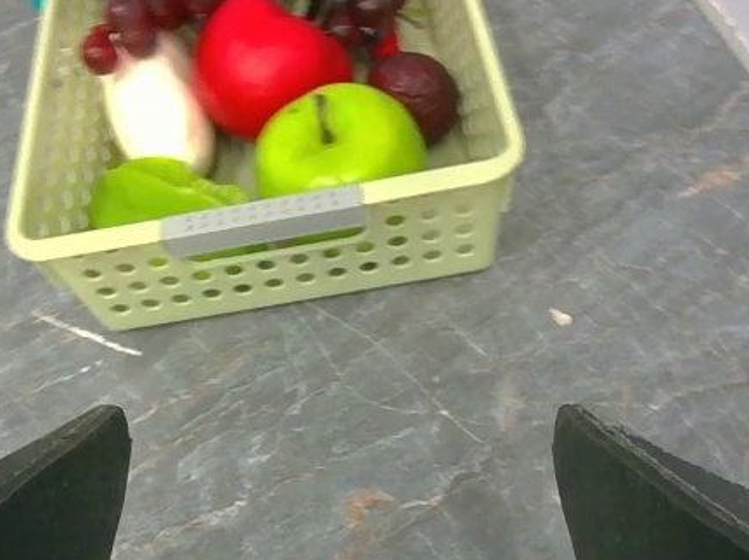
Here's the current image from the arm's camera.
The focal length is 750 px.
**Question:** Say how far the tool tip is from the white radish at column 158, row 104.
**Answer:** 11.0 in

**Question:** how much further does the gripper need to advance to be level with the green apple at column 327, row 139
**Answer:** 7.3 in

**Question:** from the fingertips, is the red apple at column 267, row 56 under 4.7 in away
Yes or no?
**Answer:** No

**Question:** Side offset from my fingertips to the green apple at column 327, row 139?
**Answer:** Left: 0.3 in

